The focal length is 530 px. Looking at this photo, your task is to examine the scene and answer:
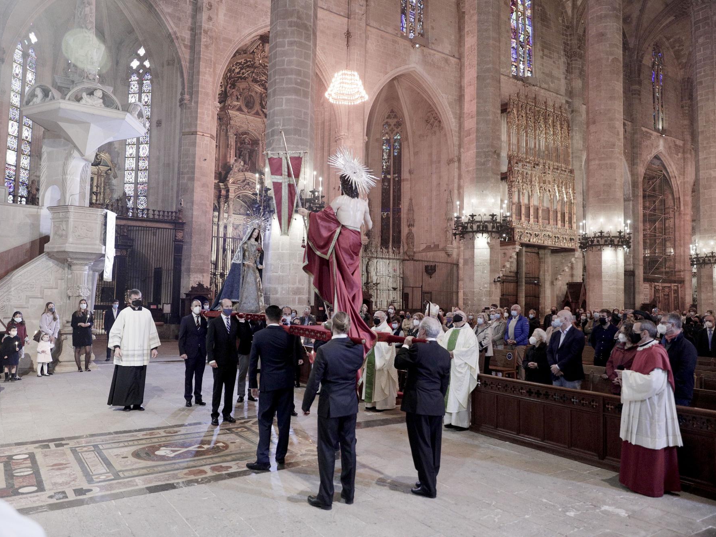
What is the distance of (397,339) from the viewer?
5010 mm

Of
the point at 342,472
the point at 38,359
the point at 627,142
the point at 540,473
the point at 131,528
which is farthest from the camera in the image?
the point at 627,142

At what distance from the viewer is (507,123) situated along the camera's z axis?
75.3 feet

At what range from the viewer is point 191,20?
1879 centimetres

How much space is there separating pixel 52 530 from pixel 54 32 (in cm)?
2271

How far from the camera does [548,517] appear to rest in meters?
4.25

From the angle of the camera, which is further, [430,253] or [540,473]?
[430,253]

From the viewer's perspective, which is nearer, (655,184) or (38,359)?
(38,359)

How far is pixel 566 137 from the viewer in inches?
965

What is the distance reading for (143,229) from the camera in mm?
18452

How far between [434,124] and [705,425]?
71.1 feet

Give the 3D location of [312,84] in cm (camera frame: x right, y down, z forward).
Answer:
(-112, -457, 1319)

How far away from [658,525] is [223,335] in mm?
5210

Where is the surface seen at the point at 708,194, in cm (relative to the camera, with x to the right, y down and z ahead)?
(1387, -293, 2108)

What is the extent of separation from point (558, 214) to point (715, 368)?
1470cm

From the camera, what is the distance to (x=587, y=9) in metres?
18.7

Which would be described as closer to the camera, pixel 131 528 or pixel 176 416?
pixel 131 528

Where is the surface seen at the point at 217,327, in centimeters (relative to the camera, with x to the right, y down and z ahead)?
(-190, 79, 716)

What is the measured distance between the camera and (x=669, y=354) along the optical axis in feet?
18.5

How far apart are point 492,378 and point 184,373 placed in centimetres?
707

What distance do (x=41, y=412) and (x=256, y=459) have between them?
3834 mm

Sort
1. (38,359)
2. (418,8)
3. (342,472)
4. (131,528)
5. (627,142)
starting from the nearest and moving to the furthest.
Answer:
(131,528) < (342,472) < (38,359) < (418,8) < (627,142)

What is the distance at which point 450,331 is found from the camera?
24.6ft
